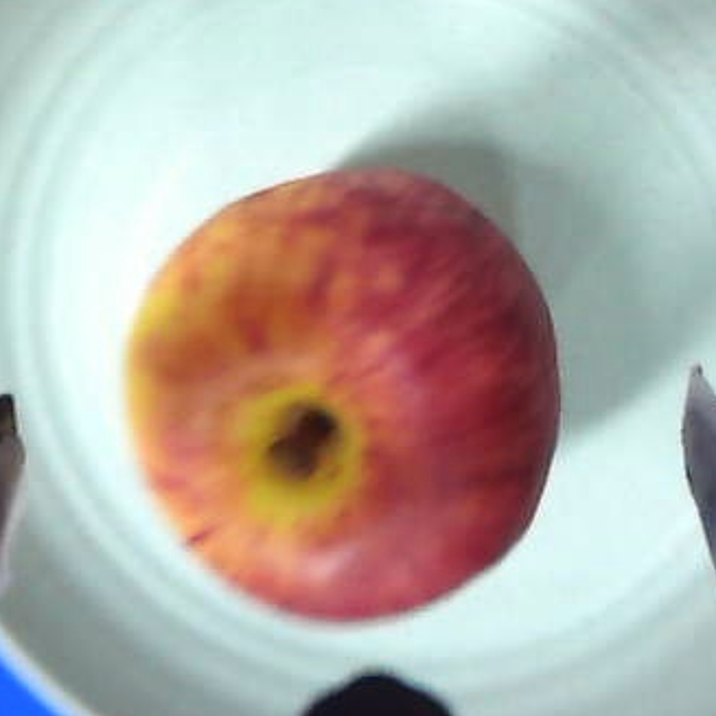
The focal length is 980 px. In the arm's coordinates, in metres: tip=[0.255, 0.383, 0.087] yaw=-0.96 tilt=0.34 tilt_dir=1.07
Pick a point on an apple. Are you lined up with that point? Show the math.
Apple: at (338, 421)
Going straight down, the gripper lands at: (360, 424)
Gap right in the picture ≈ -0.004 m
Gap up in the picture ≈ 0.000 m
Picture right, in the arm's axes = (cos(yaw), sin(yaw)) = (cos(-0.96), sin(-0.96)) = (0.574, -0.819)
Picture up, in the arm's axes = (-sin(yaw), cos(yaw)) = (0.819, 0.574)
Move = gap right × picture right + gap up × picture up = -0.004 × (0.574, -0.819) + 0.000 × (0.819, 0.574) = (-0.002, 0.003) m
New position = tip + move = (0.255, 0.383) + (-0.002, 0.003) = (0.253, 0.386) m
Distance to move = √((-0.002)² + 0.003²) = 0.004 m
Lined up (within 0.02 m)? 0.004 < 0.02, so yes
